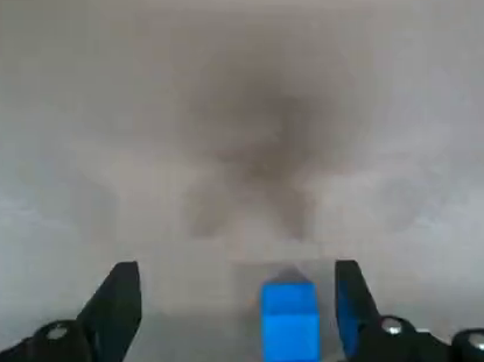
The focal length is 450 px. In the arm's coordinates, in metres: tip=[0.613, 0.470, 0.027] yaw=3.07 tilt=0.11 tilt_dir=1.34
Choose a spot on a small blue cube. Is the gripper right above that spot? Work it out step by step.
Small blue cube: at (290, 333)
Going straight down, the gripper lands at: (243, 245)
Error right in the picture ≈ 0.018 m
Error up in the picture ≈ -0.022 m
Picture right, in the arm's axes = (cos(yaw), sin(yaw)) = (cos(3.07), sin(3.07)) = (-0.997, 0.072)
Picture up, in the arm's axes = (-sin(yaw), cos(yaw)) = (-0.072, -0.997)
Move = error right × picture right + error up × picture up = 0.018 × (-0.997, 0.072) + (-0.022) × (-0.072, -0.997) = (-0.016, 0.023) m
New position = tip + move = (0.613, 0.470) + (-0.016, 0.023) = (0.597, 0.493) m
Length of the move = √((-0.016)² + 0.023²) = 0.028 m
Lined up (within 0.02 m)? 0.028 ≥ 0.02, so no
